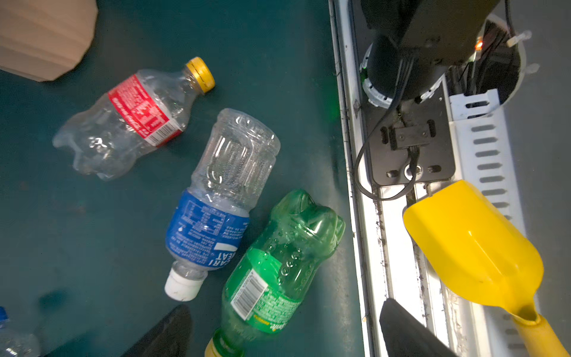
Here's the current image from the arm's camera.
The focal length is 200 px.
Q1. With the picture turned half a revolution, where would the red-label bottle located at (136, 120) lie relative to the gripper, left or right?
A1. right

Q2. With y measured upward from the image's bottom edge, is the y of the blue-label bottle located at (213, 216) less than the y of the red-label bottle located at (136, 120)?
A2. yes

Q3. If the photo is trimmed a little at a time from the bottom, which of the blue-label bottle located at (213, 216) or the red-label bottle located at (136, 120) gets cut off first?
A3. the blue-label bottle

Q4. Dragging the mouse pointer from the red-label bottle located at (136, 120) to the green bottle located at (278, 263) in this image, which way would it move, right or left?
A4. right

